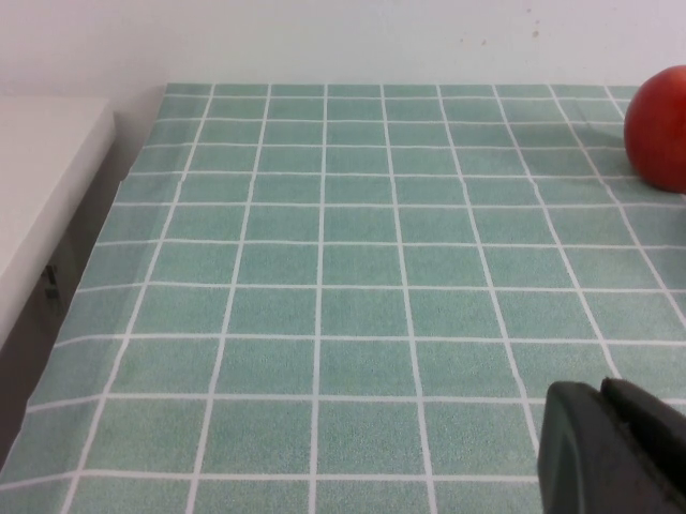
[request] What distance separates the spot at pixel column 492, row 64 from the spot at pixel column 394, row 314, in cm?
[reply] 31.4
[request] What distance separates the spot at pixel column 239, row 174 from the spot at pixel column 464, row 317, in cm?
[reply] 19.7
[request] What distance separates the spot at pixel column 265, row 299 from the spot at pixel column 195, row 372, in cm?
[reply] 6.0
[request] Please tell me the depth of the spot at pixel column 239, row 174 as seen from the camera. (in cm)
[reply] 45.2
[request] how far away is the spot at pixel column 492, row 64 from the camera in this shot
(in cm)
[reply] 56.5
